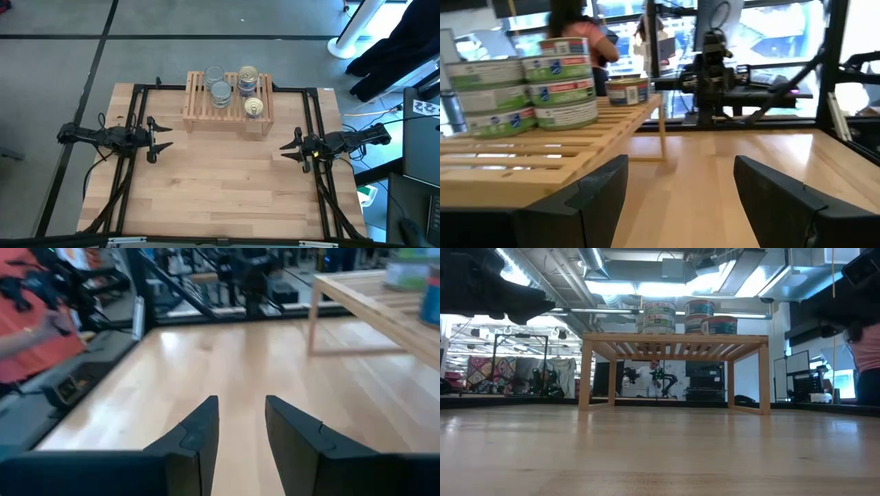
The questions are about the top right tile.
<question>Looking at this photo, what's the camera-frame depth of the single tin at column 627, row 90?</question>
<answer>16.0 inches.</answer>
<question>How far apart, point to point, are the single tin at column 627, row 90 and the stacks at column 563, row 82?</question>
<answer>5.6 inches.</answer>
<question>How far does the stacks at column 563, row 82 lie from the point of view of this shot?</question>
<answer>11.0 inches.</answer>
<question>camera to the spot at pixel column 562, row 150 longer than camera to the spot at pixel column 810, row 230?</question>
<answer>Yes.</answer>
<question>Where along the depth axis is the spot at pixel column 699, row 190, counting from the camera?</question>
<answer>16.2 inches.</answer>
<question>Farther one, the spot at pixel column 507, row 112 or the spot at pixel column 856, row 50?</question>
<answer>The spot at pixel column 856, row 50.</answer>
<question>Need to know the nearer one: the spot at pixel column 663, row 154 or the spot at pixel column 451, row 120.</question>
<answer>The spot at pixel column 663, row 154.</answer>
